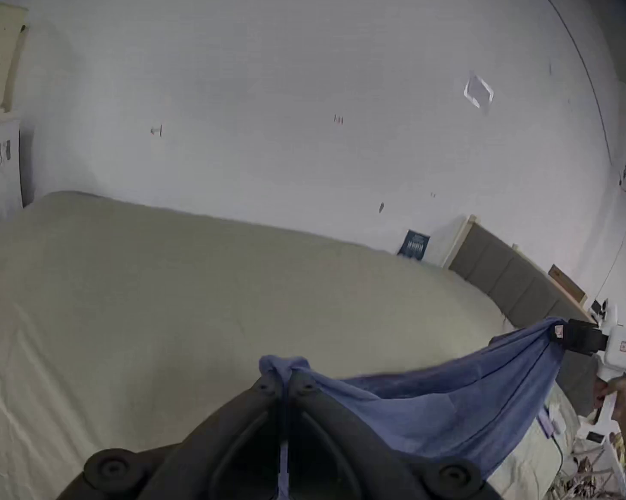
### Depth estimate for the spot at pixel (481, 265), please.
The picture puts the spot at pixel (481, 265) at a depth of 1094mm.

### Depth of the spot at pixel (240, 406) from the viewer?
The camera sees the spot at pixel (240, 406) at a depth of 75mm.

### Judge whether the spot at pixel (279, 257) lies more than 1000mm away from the camera. Write 1 for yes and 0 for no.
0

